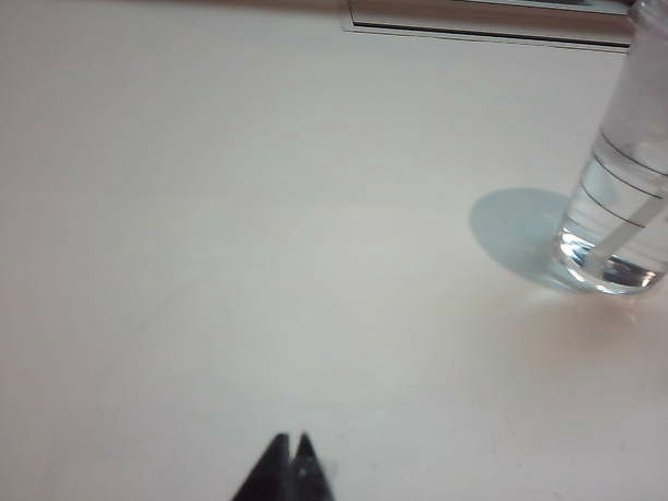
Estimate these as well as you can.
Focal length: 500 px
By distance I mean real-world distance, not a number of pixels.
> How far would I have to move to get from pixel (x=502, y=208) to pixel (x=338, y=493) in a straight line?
~23.1 centimeters
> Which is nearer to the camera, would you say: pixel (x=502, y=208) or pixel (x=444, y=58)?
pixel (x=502, y=208)
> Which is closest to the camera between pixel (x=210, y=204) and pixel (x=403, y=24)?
pixel (x=210, y=204)
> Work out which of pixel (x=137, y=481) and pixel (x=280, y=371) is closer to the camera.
pixel (x=137, y=481)
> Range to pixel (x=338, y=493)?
~20.0 centimeters
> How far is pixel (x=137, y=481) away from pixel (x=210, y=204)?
~17.9 centimeters
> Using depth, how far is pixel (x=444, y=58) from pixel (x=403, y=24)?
~10.0 centimeters
